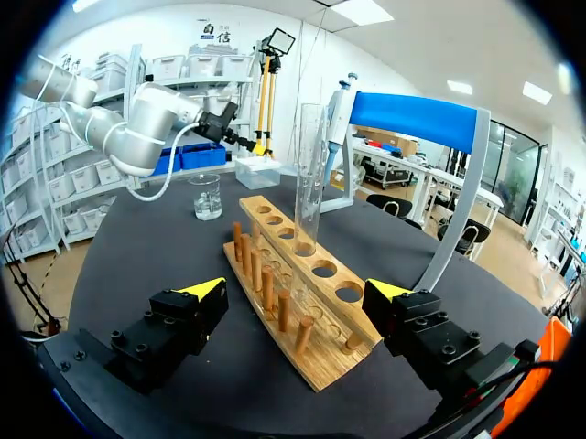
(1) Which has the larger distance to the camera, the surface at (361, 273) or the surface at (233, 218)?
Solution: the surface at (233, 218)
(2) Is the surface at (234, 147) nearer the camera than the surface at (271, 368), or is it the reverse?
Solution: the surface at (271, 368)
(3) Which is further off, the surface at (373, 254) or the surface at (174, 254)?
Solution: the surface at (373, 254)
(4) Quick one: depth of the surface at (375, 331)?
Solution: 10.2 centimeters
(5) Can you measure the surface at (361, 273) to the surface at (174, 254)?
Solution: 29.7 centimeters
(6) So how far is the surface at (233, 218) from the surface at (375, 331)?
Solution: 34.6 centimeters
